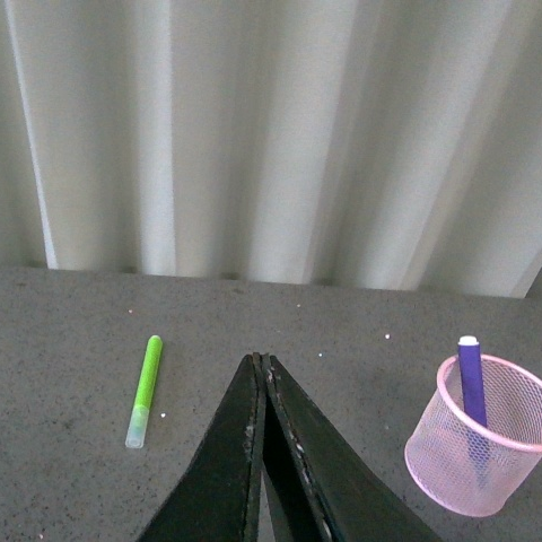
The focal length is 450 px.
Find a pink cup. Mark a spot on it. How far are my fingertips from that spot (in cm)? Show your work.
Where the fingertips would meet: pixel (251, 372), depth ≈ 10.2 cm
Pink cup: pixel (469, 465), depth ≈ 32.3 cm
Forward = object depth - fingertip depth = 32.3 - 10.2 = 22.1 cm
Right of the fingertips ≈ 17.7 cm
Down from the fingertips ≈ 11.5 cm
Straight-line distance = √(forward² + right² + down²) = √(22.1² + 17.7² + 11.5²) = 30.6 cm
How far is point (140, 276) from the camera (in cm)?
61.9
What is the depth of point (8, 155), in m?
0.567
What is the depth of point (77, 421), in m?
0.407
